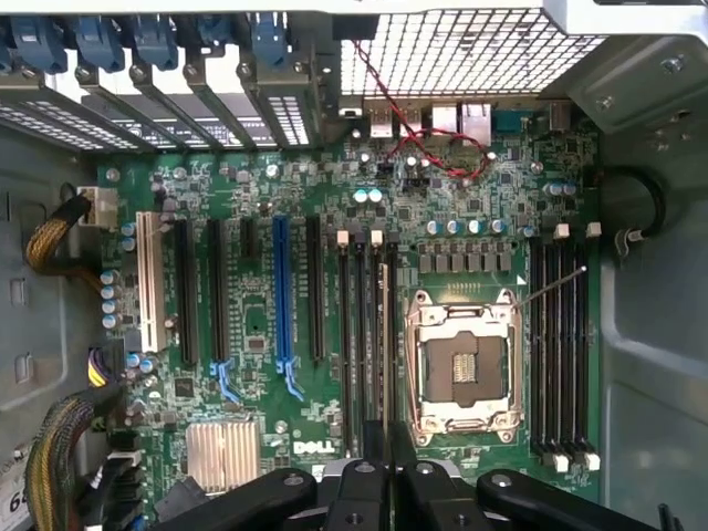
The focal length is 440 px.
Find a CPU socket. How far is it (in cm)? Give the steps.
Pixel: (461, 371)
Edge pixels: (463, 305), (465, 433)
Apparent span = √((465 - 463)² + (433 - 305)²) = 128 px
Physical span ≈ 8.5 cm
Depth = focal length × physical span / apparent span = 440 × 8.5 / 128 = 29.2 cm
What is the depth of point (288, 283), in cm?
27.7
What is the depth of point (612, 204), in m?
0.273
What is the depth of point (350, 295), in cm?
28.1
